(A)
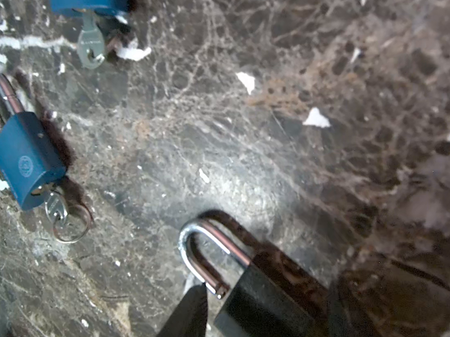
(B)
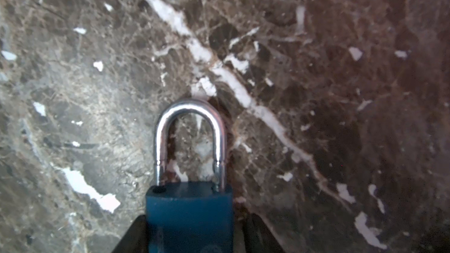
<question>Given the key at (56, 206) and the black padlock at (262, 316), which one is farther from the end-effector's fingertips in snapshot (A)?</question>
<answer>the key</answer>
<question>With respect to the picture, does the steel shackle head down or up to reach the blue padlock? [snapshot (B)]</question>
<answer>down</answer>
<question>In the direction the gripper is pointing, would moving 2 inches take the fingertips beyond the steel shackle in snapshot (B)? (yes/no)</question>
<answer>yes</answer>
